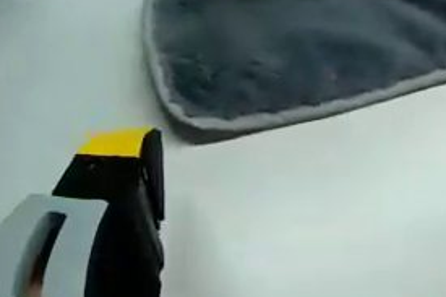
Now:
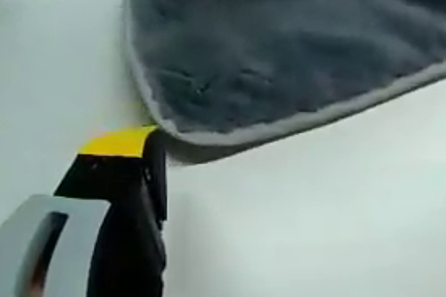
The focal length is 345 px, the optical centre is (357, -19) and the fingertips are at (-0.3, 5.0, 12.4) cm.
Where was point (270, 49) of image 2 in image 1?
[281, 44]
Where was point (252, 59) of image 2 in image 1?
[263, 52]
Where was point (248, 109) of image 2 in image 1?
[254, 98]
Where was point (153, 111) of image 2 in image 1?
[162, 95]
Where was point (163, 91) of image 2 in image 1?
[174, 77]
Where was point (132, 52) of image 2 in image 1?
[149, 40]
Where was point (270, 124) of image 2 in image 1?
[273, 114]
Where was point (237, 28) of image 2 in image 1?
[252, 23]
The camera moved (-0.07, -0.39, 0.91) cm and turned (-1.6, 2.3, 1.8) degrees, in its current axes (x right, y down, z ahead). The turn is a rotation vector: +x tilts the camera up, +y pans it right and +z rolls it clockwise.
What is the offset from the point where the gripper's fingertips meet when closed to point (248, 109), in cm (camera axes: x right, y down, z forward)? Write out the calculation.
In image 1: (254, 98)
Lens distortion: too large to triangulate
Estimated depth ≈ 15.9 cm
Right of the camera ≈ -5.4 cm
Down from the camera ≈ 6.4 cm
From the fingertips = (right, down, depth) - fingertips = (-5.4, 6.4, 15.9) - (-0.3, 5.0, 12.4) = (-5.1, 1.4, 3.5) cm
If I closed now, would that point be between the fingertips? no
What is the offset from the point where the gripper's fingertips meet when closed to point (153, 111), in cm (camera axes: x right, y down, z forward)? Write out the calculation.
In image 1: (162, 95)
Lens distortion: too large to triangulate
Estimated depth ≈ 14.3 cm
Right of the camera ≈ -10.3 cm
Down from the camera ≈ 6.6 cm
From the fingertips = (right, down, depth) - fingertips = (-10.3, 6.6, 14.3) - (-0.3, 5.0, 12.4) = (-10.0, 1.6, 1.9) cm
If I closed now, would that point be between the fingertips? no
